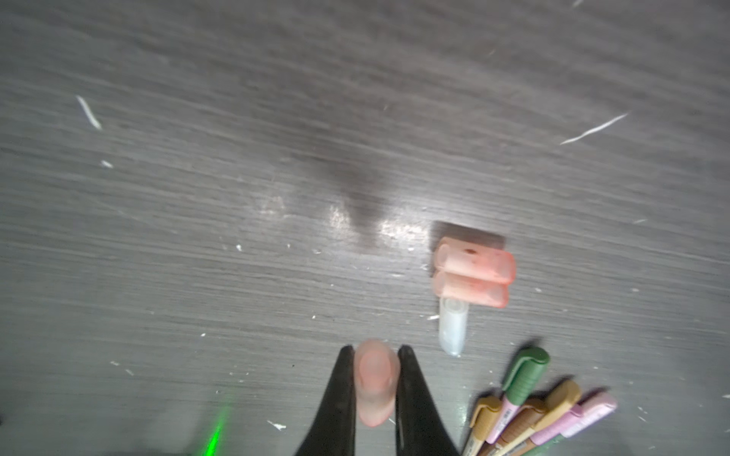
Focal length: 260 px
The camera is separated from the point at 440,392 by 0.206 m.
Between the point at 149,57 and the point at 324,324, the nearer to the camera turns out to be the point at 149,57.
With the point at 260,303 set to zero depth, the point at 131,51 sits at -0.061 m.
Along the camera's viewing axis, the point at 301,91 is 0.090 m out.
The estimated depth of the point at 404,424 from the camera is 0.063 m.
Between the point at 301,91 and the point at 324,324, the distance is 0.121 m.
